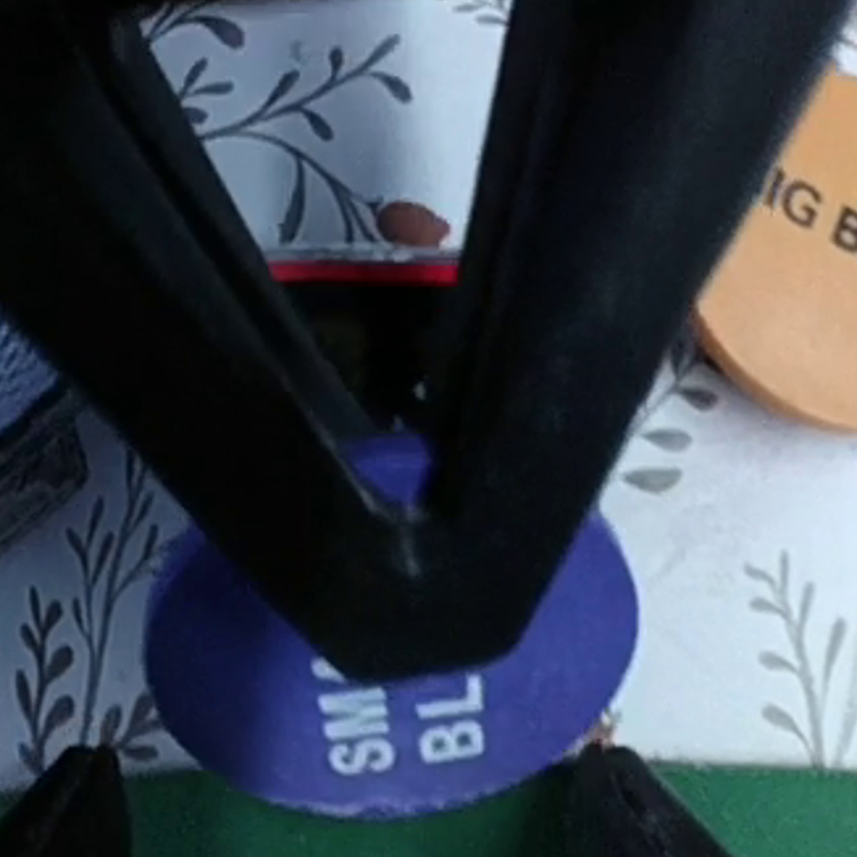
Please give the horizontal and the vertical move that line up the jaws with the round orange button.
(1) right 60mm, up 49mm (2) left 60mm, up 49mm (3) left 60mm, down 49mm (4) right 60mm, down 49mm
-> 1
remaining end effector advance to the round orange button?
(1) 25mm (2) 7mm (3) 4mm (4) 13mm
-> 1
